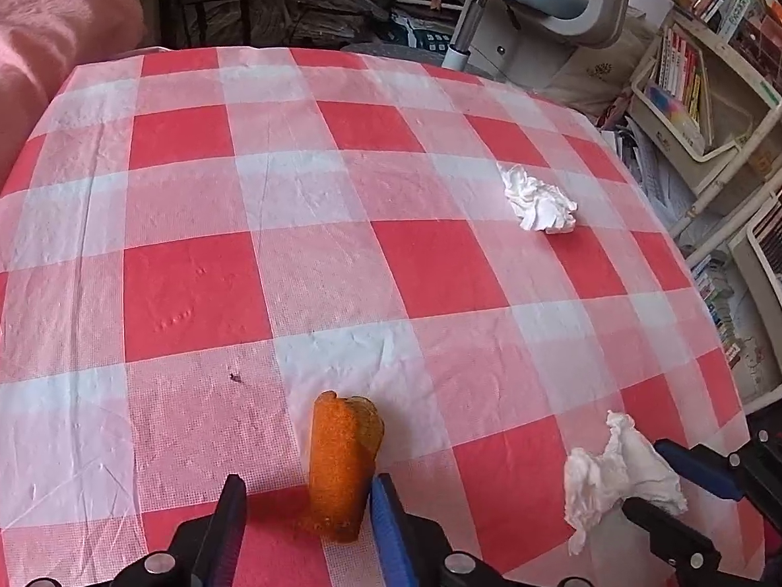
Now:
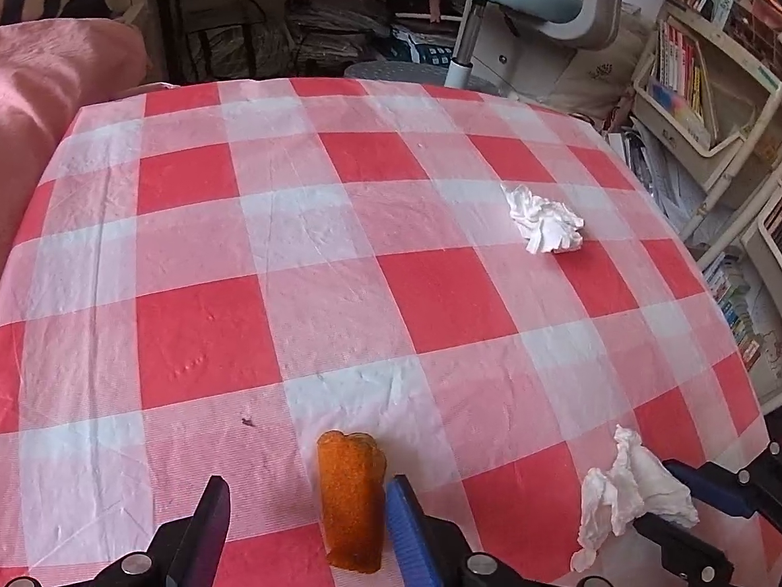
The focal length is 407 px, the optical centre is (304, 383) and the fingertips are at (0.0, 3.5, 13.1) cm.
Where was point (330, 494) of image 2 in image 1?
[319, 456]
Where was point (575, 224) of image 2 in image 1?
[568, 207]
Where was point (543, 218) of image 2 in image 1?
[538, 198]
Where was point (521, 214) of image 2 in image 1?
[516, 193]
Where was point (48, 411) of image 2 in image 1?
[27, 363]
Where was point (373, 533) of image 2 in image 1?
[362, 499]
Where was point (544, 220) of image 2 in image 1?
[539, 200]
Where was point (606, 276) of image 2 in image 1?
[596, 261]
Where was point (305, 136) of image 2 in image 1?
[303, 103]
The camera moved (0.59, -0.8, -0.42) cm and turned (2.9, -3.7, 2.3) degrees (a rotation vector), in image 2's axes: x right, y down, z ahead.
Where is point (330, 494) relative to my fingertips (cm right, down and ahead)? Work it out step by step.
In image 1: (319, 456)
Lens distortion: small
Corrected for the turn = (319, 456) rotated by (-2.9, 3.7, -2.3) degrees = (349, 477)
Parallax in x = 349 − 330 = 19 px
Pixels from centre = 349 − 304 = 45 px
Depth = (focal length × move right − pixels from centre × move ahead) / parallax = (407 × 0.59 − 45 × (-0.42)) / 19 = (240.13 − (-18.9)) / 19 = 259.03 / 19 = 13.6 cm
Right of the camera = (x − centre x) × depth / focal length = (330 − 304) × 13.6 / 407 = 0.9 cm
Down from the camera = (y − centre y) × depth / focal length = (494 − 383) × 13.6 / 407 = 3.7 cm
From the fingertips = (right, down, depth) − fingertips = (0.9, 3.7, 13.6) − (0.0, 3.5, 13.1) = (0.9, 0.2, 0.5) cm
Between the fingers? yes
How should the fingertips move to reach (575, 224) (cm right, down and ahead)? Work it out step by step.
In image 1: (568, 207)
Lens distortion: large, but it has little effect on this depth
Corrected for the turn = (568, 207) rotated by (-2.9, 3.7, -2.3) degrees = (594, 213)
Parallax in x = 594 − 575 = 19 px
Pixels from centre = 594 − 304 = 290 px
Depth = (focal length × move right − pixels from centre × move ahead) / parallax = (407 × 0.59 − 290 × (-0.42)) / 19 = (240.13 − (-121.8)) / 19 = 361.93 / 19 = 19.0 cm
Right of the camera ≈ 16.1 cm
Down from the camera ≈ -9.5 cm
From the fingertips = (right, down, depth) − fingertips = (16.1, -9.5, 19.0) − (0.0, 3.5, 13.1) = (16.1, -13.0, 5.9) cm
Between the fingers? no
